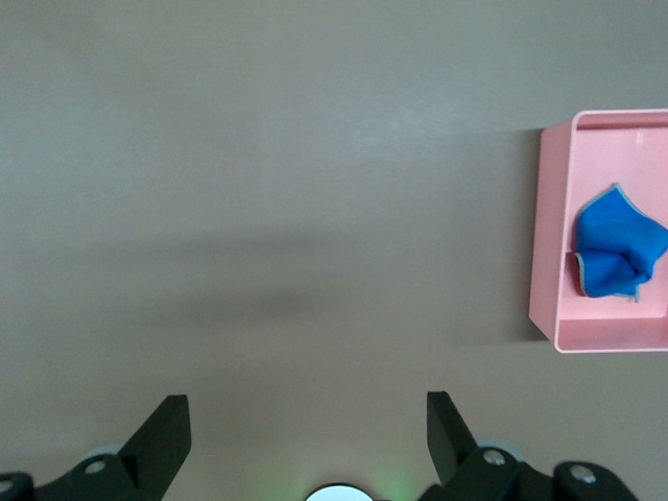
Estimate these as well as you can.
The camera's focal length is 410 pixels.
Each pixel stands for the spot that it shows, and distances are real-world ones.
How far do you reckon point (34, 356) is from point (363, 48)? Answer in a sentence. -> That's roughly 29 inches.
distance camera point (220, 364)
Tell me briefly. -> 27 inches, roughly.
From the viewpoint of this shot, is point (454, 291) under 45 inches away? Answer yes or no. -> yes
